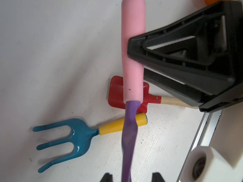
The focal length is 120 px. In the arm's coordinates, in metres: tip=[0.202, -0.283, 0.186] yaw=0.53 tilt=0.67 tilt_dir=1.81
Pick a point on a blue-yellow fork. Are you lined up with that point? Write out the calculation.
Blue-yellow fork: pixel (65, 141)
Where the gripper would land if it went straight down: (115, 147)
Gap right in the picture ≈ -0.097 m
Gap up in the picture ≈ 0.014 m
Picture right, in the arm's axes = (cos(yaw), sin(yaw)) = (cos(0.53), sin(0.53)) = (0.863, 0.506)
Picture up, in the arm's axes = (-sin(yaw), cos(yaw)) = (-0.506, 0.863)
Move = gap right × picture right + gap up × picture up = -0.097 × (0.863, 0.506) + 0.014 × (-0.506, 0.863) = (-0.091, -0.037) m
Target = tip + move = (0.202, -0.283) + (-0.091, -0.037) = (0.111, -0.320) m
Length of the move = √((-0.091)² + (-0.037)²) = 0.098 m
Lined up (within 0.02 m)? 0.098 ≥ 0.02, so no
